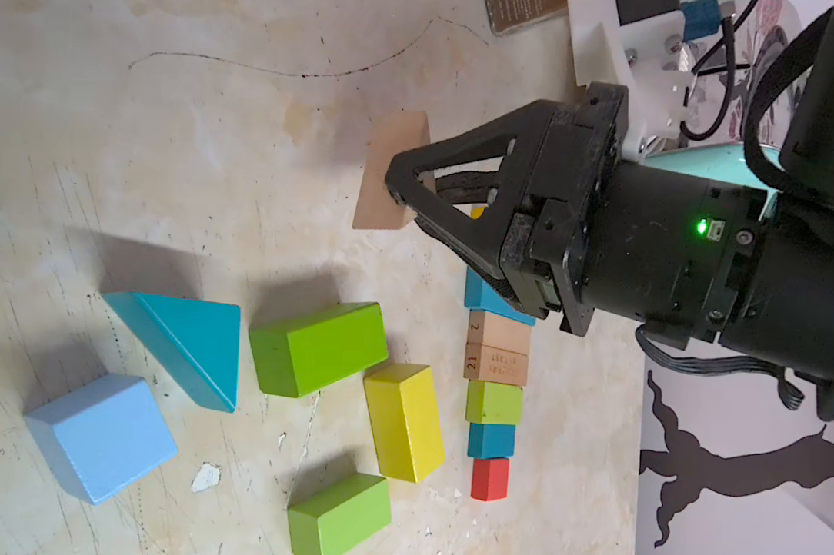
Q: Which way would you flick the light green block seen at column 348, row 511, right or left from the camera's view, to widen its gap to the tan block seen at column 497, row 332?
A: left
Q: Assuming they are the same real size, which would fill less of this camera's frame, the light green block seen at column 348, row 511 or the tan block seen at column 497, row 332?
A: the tan block
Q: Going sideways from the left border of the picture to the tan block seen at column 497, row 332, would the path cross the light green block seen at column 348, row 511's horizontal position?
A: yes
